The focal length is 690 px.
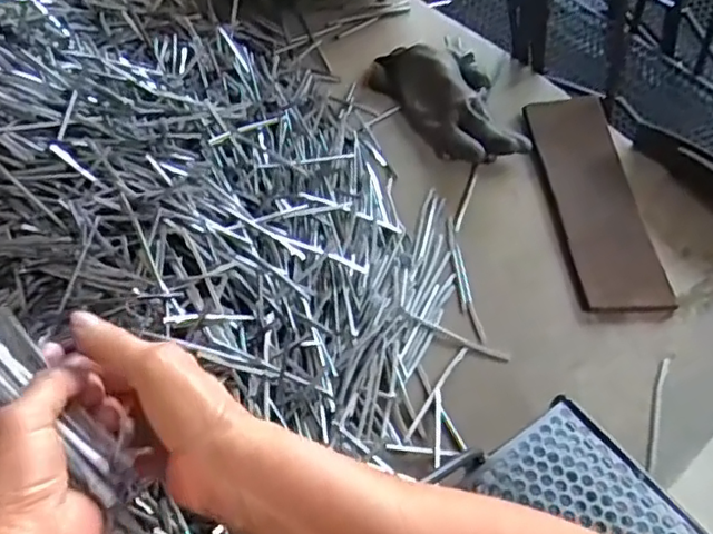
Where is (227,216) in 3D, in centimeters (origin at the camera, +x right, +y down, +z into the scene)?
(-11.5, -4.5, 61.8)

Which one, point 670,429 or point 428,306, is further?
point 428,306

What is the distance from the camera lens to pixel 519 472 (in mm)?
481

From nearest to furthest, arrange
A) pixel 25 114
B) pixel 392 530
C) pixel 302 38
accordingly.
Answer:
pixel 392 530 → pixel 25 114 → pixel 302 38

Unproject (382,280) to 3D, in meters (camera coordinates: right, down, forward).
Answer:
(0.025, 0.013, 0.639)

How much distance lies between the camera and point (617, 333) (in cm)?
61.9

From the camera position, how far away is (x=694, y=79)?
88.4 cm

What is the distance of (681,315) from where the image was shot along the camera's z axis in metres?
0.62

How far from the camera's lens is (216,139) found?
641mm

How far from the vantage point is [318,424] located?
1.839 feet

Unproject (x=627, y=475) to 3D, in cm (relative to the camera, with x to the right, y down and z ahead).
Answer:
(19.3, 14.8, 48.3)

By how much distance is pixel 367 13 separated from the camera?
0.87 meters

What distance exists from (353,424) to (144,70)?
0.40 m

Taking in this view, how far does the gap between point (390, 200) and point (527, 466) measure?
12.06 inches

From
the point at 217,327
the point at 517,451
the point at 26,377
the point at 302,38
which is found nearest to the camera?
the point at 26,377

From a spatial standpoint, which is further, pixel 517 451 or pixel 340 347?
pixel 340 347

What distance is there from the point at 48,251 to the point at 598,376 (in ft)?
1.59

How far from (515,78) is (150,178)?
41.6 centimetres

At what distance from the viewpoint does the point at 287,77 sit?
760 mm

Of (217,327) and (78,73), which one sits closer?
(217,327)

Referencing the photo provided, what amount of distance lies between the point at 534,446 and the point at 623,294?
205mm

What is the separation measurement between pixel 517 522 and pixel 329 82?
58.9 cm

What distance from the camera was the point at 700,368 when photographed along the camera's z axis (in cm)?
59.2
